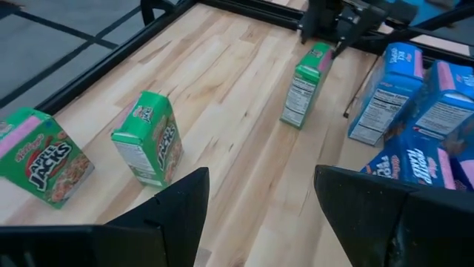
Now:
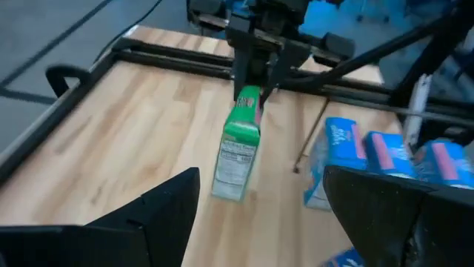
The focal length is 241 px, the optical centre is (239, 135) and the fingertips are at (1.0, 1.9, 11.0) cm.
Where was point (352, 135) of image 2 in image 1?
[414, 58]
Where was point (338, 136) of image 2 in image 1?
[397, 57]
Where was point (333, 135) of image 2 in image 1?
[392, 55]
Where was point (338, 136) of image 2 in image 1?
[398, 56]
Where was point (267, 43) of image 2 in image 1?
out of view
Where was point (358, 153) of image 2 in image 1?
[417, 72]
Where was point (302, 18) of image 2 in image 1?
out of view
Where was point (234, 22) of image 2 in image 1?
out of view
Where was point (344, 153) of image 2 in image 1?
[400, 70]
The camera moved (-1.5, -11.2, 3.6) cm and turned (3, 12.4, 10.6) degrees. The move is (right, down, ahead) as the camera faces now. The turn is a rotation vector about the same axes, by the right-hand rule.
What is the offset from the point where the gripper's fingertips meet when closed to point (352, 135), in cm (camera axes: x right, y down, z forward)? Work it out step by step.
In image 1: (414, 58)
Lens distortion: small
Corrected for the turn = (414, 58) rotated by (-3, -12.4, -10.6) degrees = (329, 57)
Disparity in y = 57 − 135 = -78 px
Pixels from centre = 57 − 135 = -78 px
Depth = (focal length × move down − pixels from centre × move ahead) / disparity = (241 × (-11.2) − (-78) × 3.6) / (-78) = (-2699.2 − (-280.8)) / (-78) = -2418.4 / (-78) = 31.0 cm
Right of the camera ≈ 14.8 cm
Down from the camera ≈ 0.0 cm
Offset = (right, down, depth) − fingertips = (14.8, 0.0, 31.0) − (1.0, 1.9, 11.0) = (13.8, -1.9, 20.0) cm
Between the fingers? no
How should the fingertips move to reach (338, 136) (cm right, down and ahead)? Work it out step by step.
In image 1: (397, 57)
Lens distortion: small
Corrected for the turn = (397, 57) rotated by (-3, -12.4, -10.6) degrees = (316, 58)
Disparity in y = 58 − 136 = -78 px
Pixels from centre = 58 − 135 = -77 px
Depth = (focal length × move down − pixels from centre × move ahead) / disparity = (241 × (-11.2) − (-77) × 3.6) / (-78) = (-2699.2 − (-277.2)) / (-78) = -2422 / (-78) = 31.1 cm
Right of the camera = (x − centre x) × depth / focal length = (338 − 239) × 31.1 / 241 = 12.8 cm
Down from the camera = (y − centre y) × depth / focal length = (136 − 135) × 31.1 / 241 = 0.1 cm
Offset = (right, down, depth) − fingertips = (12.8, 0.1, 31.1) − (1.0, 1.9, 11.0) = (11.8, -1.8, 20.1) cm
Between the fingers? no
